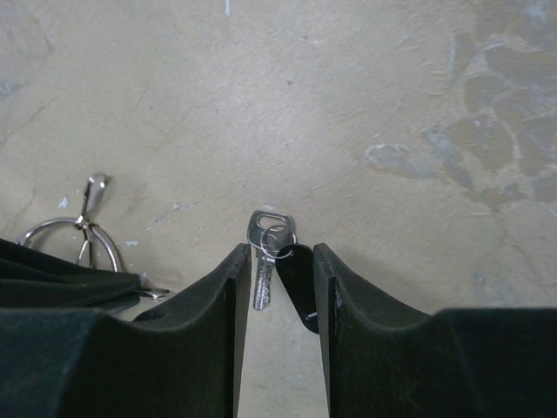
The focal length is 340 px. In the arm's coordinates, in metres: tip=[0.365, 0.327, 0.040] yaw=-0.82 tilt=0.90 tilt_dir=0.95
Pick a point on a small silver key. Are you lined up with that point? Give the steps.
Small silver key: pixel (281, 234)
Going straight down, the gripper lands at: (292, 244)
Error right in the image: about -0.007 m
Error up in the image: about 0.005 m
Image right, in the arm's axes = (cos(yaw), sin(yaw)) = (cos(-0.82), sin(-0.82)) = (0.682, -0.731)
Image up, in the arm's axes = (-sin(yaw), cos(yaw)) = (0.731, 0.682)
Move = error right * image right + error up * image up = -0.007 * (0.682, -0.731) + 0.005 * (0.731, 0.682) = (-0.001, 0.009) m
New position = tip + move = (0.365, 0.327) + (-0.001, 0.009) = (0.364, 0.336) m
Distance to move = sqrt((-0.001)^2 + 0.009^2) = 0.009 m
Lined up (within 0.02 m)? 0.009 < 0.02, so yes
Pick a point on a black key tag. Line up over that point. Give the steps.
Black key tag: pixel (294, 269)
Going straight down, the gripper lands at: (292, 244)
Error right in the image: about 0.000 m
Error up in the image: about -0.013 m
Image right, in the arm's axes = (cos(yaw), sin(yaw)) = (cos(-0.82), sin(-0.82)) = (0.682, -0.731)
Image up, in the arm's axes = (-sin(yaw), cos(yaw)) = (0.731, 0.682)
Move = error right * image right + error up * image up = 0.000 * (0.682, -0.731) + (-0.013) * (0.731, 0.682) = (-0.010, -0.009) m
New position = tip + move = (0.365, 0.327) + (-0.010, -0.009) = (0.355, 0.318) m
Distance to move = sqrt((-0.010)^2 + (-0.009)^2) = 0.013 m
Already lined up (within 0.02 m)? 0.013 < 0.02, so yes
